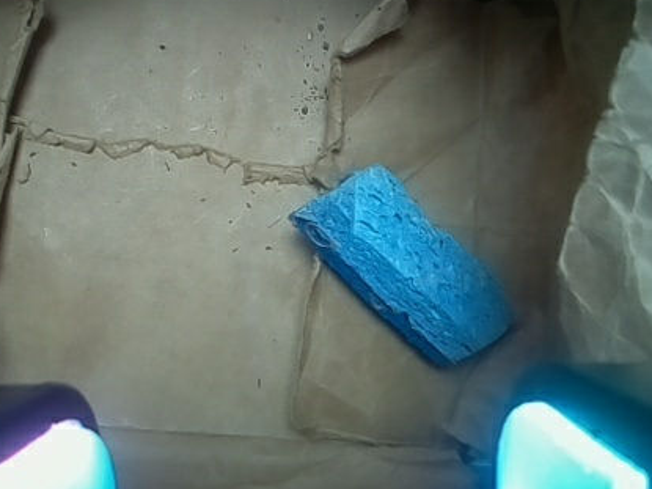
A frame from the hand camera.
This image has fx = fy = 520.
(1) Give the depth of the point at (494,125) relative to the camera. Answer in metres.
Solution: 0.174 metres.
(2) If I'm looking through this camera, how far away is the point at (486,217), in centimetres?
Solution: 17.7 centimetres.
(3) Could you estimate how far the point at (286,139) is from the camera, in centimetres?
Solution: 17.4 centimetres.
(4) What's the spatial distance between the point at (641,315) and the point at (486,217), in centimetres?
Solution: 10.1 centimetres.
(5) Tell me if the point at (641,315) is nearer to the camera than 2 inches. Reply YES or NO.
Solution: NO.
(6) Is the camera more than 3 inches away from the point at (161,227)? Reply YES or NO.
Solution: YES.
